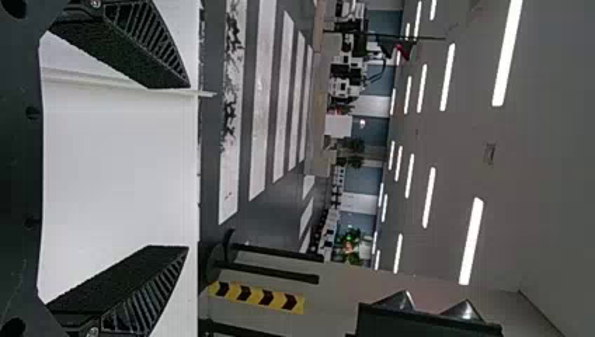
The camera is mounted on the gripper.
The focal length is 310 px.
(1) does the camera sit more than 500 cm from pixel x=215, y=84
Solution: No.
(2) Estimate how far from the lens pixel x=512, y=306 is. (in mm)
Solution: Approximately 2520 mm.
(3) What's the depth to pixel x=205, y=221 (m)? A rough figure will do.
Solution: It's about 2.31 m away.
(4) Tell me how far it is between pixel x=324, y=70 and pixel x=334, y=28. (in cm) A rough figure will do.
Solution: Just about 106 cm.
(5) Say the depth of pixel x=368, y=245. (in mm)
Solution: Roughly 13557 mm from the viewpoint.
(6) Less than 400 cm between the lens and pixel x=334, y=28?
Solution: No.
